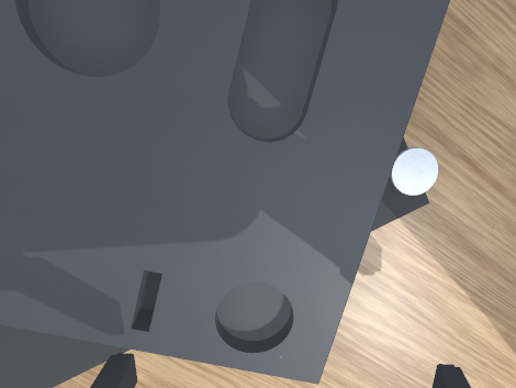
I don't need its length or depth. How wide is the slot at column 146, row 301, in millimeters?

7 millimetres

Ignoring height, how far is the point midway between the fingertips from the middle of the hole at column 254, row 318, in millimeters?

14 millimetres

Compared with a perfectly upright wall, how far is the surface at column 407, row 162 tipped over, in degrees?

90 degrees

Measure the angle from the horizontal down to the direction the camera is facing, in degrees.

77 degrees

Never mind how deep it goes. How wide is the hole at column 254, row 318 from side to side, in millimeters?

31 millimetres

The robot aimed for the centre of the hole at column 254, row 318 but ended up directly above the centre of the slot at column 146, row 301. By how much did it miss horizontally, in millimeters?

42 millimetres

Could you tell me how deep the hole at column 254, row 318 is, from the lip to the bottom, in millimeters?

9 millimetres

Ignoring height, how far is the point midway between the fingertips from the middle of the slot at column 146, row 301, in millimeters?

55 millimetres

